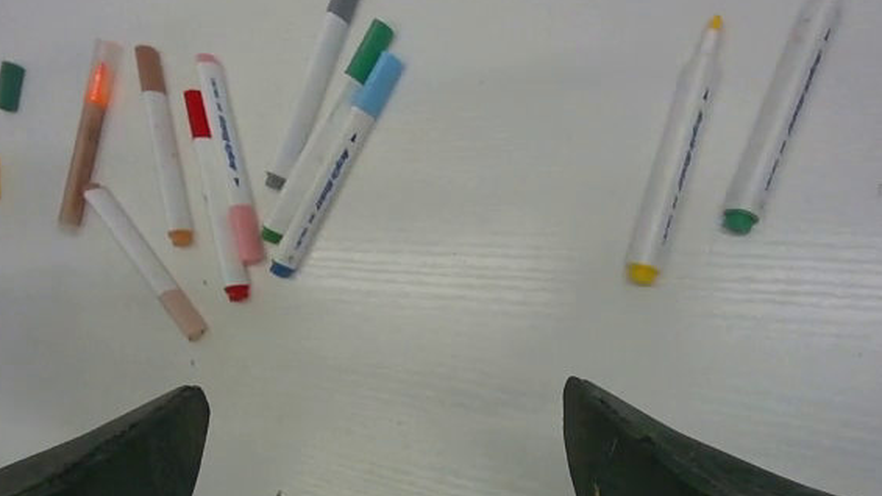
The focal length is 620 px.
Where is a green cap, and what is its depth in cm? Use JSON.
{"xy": [378, 38], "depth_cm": 30.0}
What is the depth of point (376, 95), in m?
0.300
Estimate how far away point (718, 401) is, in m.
0.243
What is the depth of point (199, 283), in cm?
34.1
